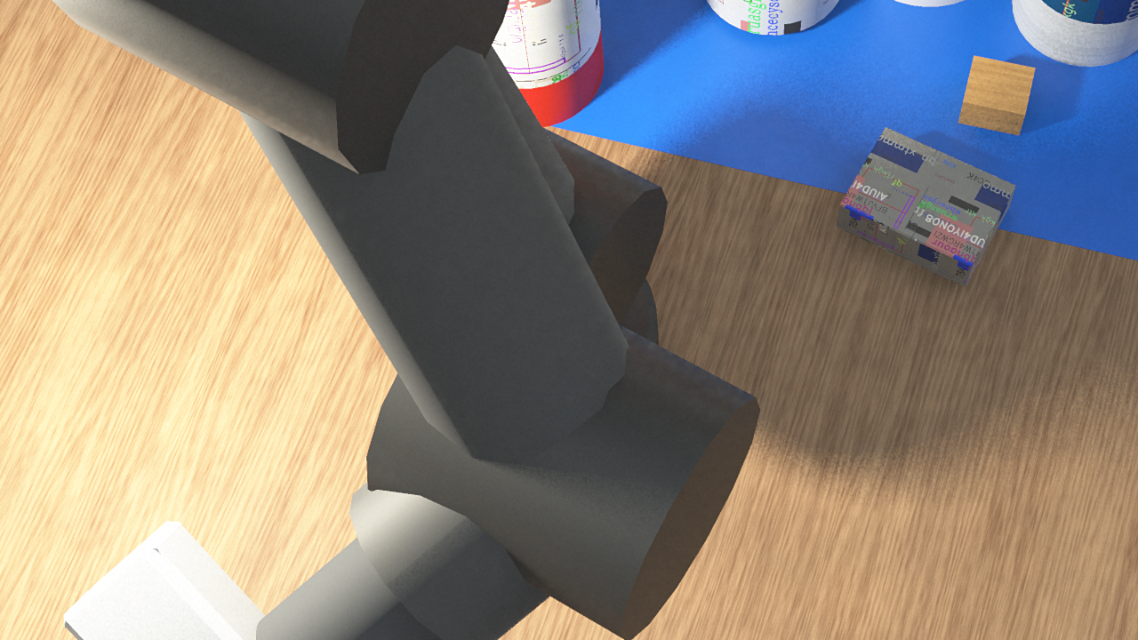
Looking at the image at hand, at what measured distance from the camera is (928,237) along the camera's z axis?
3.131ft

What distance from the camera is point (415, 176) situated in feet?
1.852

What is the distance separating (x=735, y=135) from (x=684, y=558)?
38.1 cm

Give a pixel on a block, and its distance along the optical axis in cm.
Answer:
(997,95), 99.1 cm

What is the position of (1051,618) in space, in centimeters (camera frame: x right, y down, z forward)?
(22.6, 14.0, 89.3)

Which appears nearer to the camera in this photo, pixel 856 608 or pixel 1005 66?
pixel 856 608

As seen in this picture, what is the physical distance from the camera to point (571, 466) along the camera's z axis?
62.6cm

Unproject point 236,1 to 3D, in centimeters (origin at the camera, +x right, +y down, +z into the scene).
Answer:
(-8.9, -8.6, 51.4)

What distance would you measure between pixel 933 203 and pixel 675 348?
0.149 m

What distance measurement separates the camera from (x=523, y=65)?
0.968 m

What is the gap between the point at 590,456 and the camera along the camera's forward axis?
0.625 meters

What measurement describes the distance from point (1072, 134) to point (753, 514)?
271 mm

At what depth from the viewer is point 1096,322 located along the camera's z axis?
956 mm

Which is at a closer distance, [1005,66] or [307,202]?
[307,202]

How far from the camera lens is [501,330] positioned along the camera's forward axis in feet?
1.967

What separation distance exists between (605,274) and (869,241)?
0.213 m

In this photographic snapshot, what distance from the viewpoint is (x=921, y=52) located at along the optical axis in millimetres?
1030
